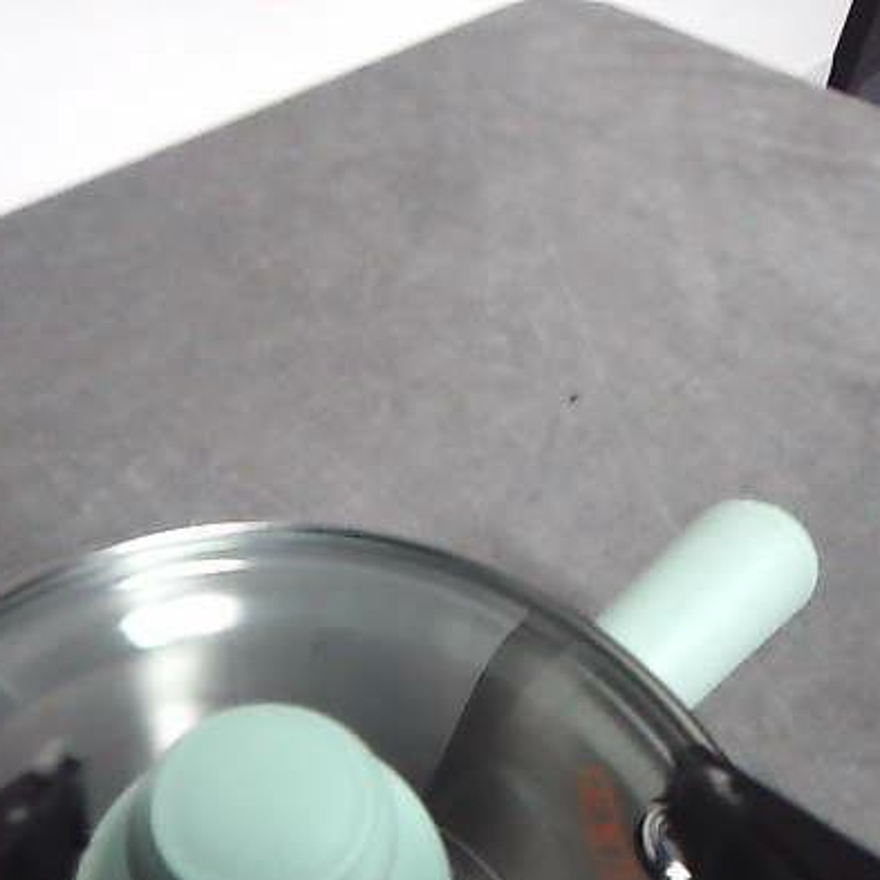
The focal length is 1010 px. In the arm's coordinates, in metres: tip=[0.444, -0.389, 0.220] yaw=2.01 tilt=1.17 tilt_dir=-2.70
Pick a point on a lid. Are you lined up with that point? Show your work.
Lid: pixel (610, 818)
Where the gripper would land if lowered straight down: (387, 782)
Offset right in the image ≈ 0.036 m
Offset up in the image ≈ 0.018 m, ignoring height (the point only appears below the landing spot because of the viewpoint)
Image right, in the arm's axes = (cos(yaw), sin(yaw)) = (cos(2.01), sin(2.01)) = (-0.425, 0.905)
Image up, in the arm's axes = (-sin(yaw), cos(yaw)) = (-0.905, -0.425)
Move = offset right · image right + offset up · image up = 0.036 · (-0.425, 0.905) + 0.018 · (-0.905, -0.425) = (-0.032, 0.025) m
Goal = tip + move = (0.444, -0.389) + (-0.032, 0.025) = (0.412, -0.364) m
Length of the move = √((-0.032)² + 0.025²) = 0.041 m
Lined up (within 0.02 m)? 0.041 ≥ 0.02, so no
